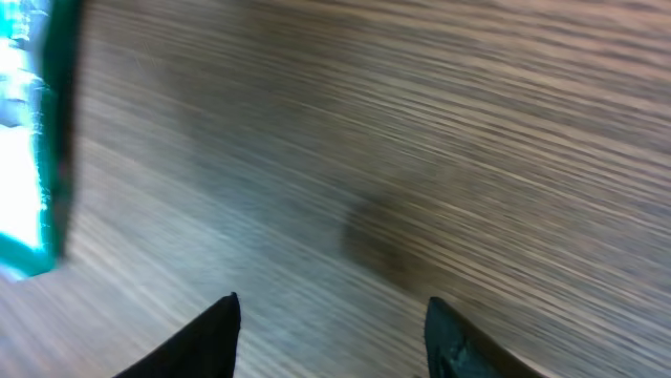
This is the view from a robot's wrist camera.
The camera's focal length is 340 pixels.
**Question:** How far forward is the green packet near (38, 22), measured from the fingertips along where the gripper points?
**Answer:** 10.1cm

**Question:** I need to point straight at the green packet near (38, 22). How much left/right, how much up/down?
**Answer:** left: 13.7cm / up: 7.6cm

